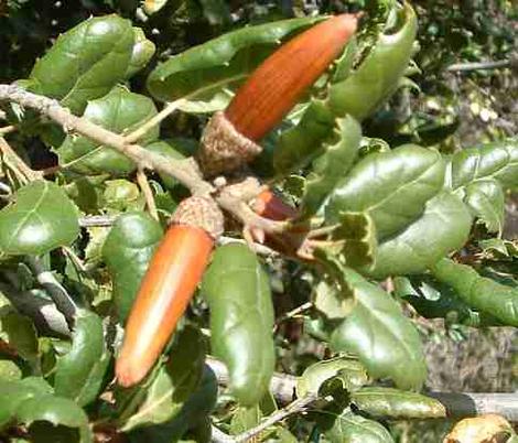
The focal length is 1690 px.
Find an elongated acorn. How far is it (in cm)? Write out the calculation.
Position in the image: (169, 287)
Endpoints: (125, 386), (208, 198)
Apparent size = √((208 - 125)² + (386 - 198)²) = 206 px
Physical size ≈ 3.3 cm
Depth = focal length · physical size / apparent size = 1690 · 3.3 / 206 = 27.1 cm
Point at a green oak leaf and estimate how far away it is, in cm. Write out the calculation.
Position in the image: (218, 64)
Endpoints: (154, 97), (320, 18)
Apparent size = √((320 - 154)² + (97 - 18)²) = 184 px
Physical size ≈ 3.5 cm
Depth = focal length · physical size / apparent size = 1690 · 3.5 / 184 = 32.1 cm
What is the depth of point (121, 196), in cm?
44.4
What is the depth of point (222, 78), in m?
0.322
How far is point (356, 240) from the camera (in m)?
0.281
